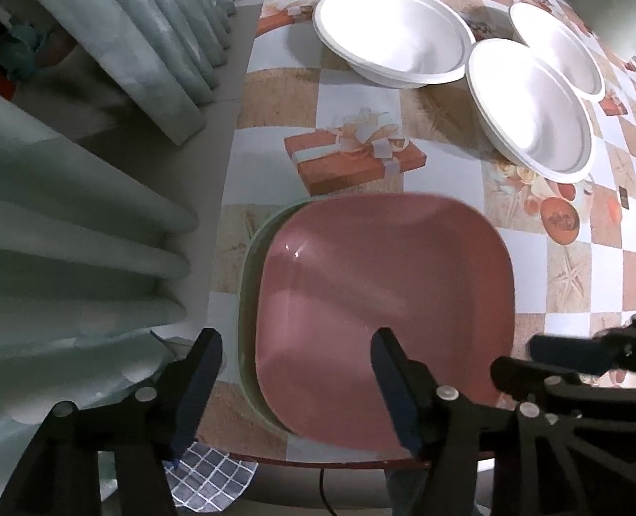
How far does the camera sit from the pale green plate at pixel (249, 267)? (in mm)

About 172 mm.

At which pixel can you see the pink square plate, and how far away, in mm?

(381, 316), 187 mm

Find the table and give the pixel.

(352, 110)

